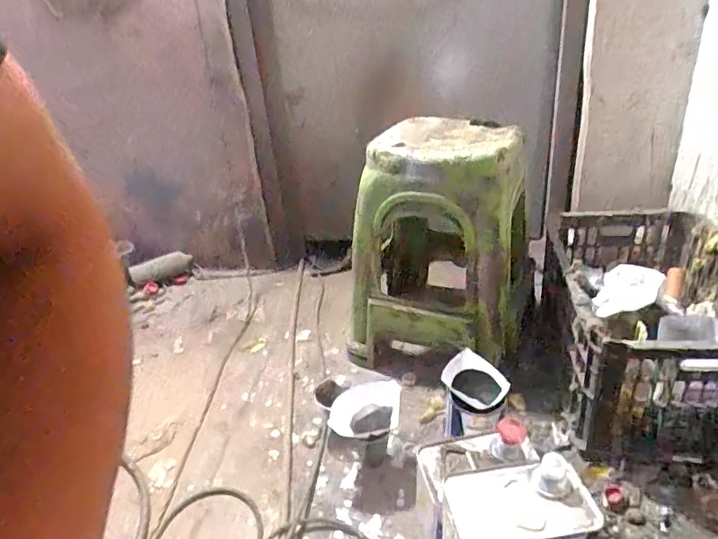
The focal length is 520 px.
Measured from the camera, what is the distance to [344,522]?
0.911 meters

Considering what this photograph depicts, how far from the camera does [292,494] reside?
0.969 metres

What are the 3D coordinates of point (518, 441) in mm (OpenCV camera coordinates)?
(247, 266, 805)

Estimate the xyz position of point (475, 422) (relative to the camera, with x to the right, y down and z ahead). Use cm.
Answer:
(21.0, 27.5, 93.6)

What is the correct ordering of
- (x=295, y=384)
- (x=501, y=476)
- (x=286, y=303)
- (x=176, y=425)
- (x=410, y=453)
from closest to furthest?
(x=501, y=476), (x=410, y=453), (x=176, y=425), (x=295, y=384), (x=286, y=303)

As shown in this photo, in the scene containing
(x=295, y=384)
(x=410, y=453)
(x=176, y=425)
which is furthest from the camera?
(x=295, y=384)

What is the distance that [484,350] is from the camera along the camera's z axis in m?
1.122

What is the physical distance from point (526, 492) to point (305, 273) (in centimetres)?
115.9

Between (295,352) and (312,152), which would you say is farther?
(312,152)

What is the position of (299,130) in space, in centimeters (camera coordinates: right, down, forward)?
(-17.1, -40.3, 150.0)

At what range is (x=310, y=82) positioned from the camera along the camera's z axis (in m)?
1.392

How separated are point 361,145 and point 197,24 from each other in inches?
21.17

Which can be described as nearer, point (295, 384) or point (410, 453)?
point (410, 453)

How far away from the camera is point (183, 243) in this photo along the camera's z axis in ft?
5.631

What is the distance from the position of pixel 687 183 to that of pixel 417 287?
0.759 meters

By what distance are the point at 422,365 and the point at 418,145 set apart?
502 mm

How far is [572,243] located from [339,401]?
780mm

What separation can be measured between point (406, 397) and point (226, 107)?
97.8 centimetres

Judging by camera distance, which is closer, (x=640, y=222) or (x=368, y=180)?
(x=368, y=180)

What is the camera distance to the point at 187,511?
3.127 feet

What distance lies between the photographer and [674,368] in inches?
33.85

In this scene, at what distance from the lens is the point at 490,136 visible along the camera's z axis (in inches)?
44.60

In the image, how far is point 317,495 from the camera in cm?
96.9
